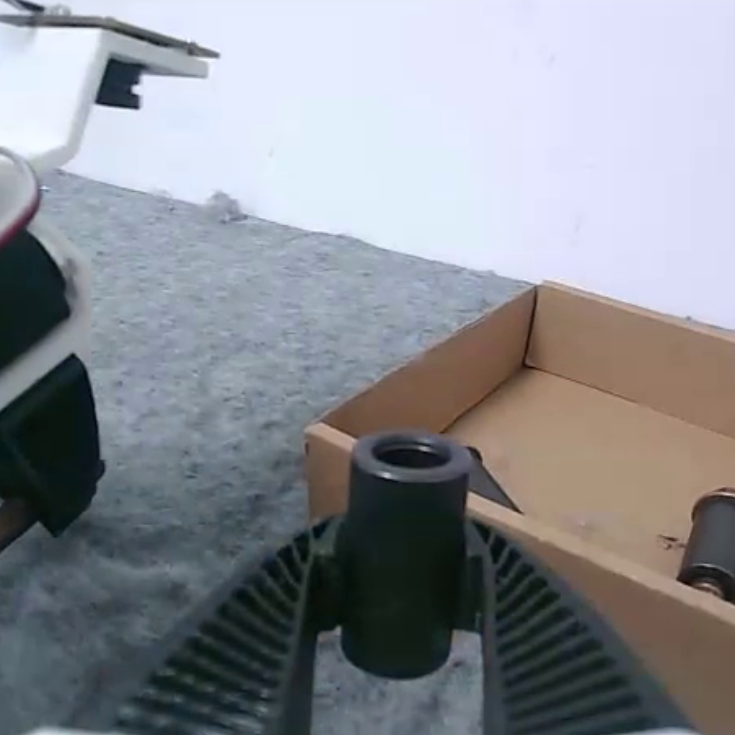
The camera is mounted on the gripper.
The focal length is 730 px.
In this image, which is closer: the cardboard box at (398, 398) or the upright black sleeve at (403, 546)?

upright black sleeve

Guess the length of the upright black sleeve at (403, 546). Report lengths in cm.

3.7

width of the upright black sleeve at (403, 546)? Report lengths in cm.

2.0

